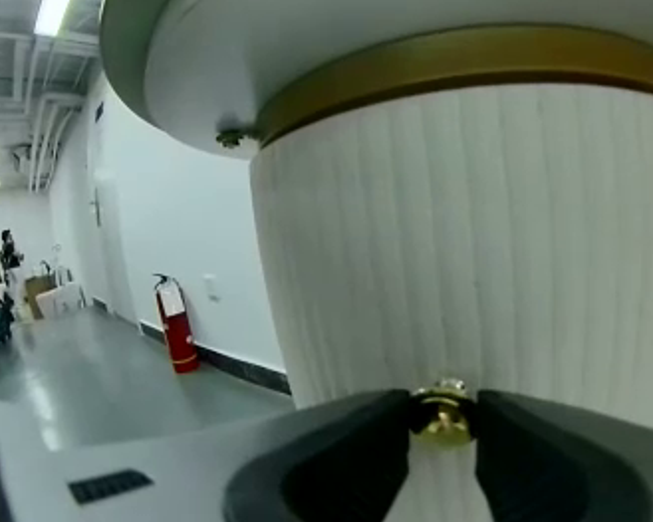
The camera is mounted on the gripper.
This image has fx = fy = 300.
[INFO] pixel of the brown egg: No brown egg in this image
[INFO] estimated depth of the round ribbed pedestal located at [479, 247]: 0.09 metres
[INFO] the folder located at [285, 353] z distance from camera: Not in view
